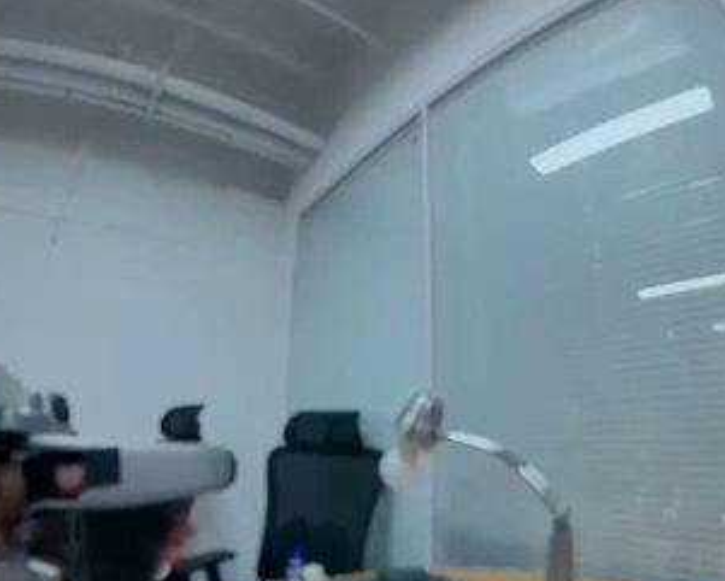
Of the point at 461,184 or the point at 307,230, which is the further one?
the point at 307,230

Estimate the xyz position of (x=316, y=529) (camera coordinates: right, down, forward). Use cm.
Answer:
(-18.0, 81.8, 107.7)

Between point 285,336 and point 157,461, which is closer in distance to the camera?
point 157,461

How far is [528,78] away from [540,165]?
1.214ft

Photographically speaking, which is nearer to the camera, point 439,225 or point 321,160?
point 439,225

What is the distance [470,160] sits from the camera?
1234 mm

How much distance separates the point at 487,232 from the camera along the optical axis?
1085 millimetres

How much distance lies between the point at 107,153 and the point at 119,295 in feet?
3.159

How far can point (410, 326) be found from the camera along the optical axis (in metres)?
1.257

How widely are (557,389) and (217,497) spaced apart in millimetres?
1727

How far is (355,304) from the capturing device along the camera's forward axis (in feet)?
5.164

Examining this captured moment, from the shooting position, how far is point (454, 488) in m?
0.909

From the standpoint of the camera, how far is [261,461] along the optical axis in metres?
1.793

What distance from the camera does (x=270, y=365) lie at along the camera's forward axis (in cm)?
205.3

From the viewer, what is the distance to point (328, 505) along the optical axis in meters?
1.113

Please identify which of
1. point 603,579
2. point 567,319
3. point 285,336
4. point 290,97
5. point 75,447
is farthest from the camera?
point 290,97

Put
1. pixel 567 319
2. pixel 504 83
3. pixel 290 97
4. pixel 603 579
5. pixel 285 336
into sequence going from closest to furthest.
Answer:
1. pixel 603 579
2. pixel 567 319
3. pixel 504 83
4. pixel 285 336
5. pixel 290 97

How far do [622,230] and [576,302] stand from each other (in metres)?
0.203

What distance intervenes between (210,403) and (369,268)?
1111mm

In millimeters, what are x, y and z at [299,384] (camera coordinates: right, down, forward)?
(-332, 475, 1833)

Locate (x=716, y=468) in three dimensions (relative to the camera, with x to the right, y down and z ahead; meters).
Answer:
(0.659, 0.279, 0.432)

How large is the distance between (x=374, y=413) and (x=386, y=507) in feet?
1.168

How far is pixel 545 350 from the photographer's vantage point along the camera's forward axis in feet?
2.700
